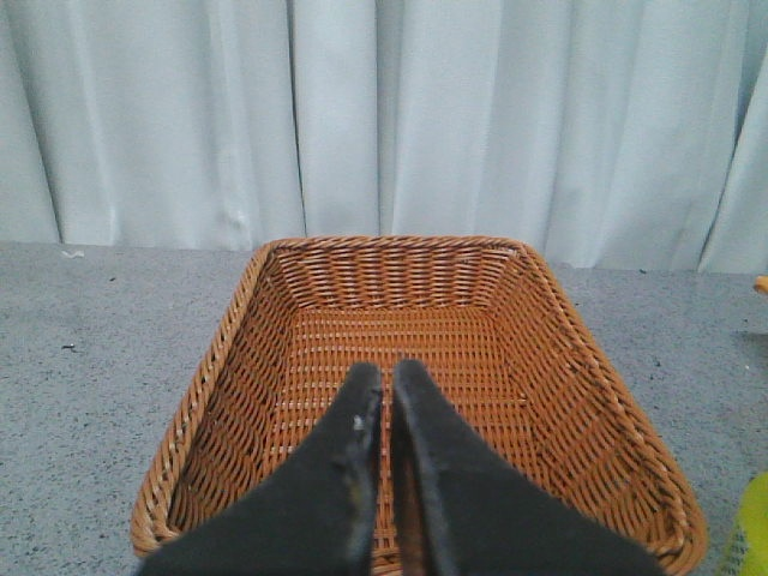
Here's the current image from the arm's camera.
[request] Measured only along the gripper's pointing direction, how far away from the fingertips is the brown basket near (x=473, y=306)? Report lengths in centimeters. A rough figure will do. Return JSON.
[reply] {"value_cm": 38}
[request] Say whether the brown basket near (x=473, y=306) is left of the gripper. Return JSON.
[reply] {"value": false}
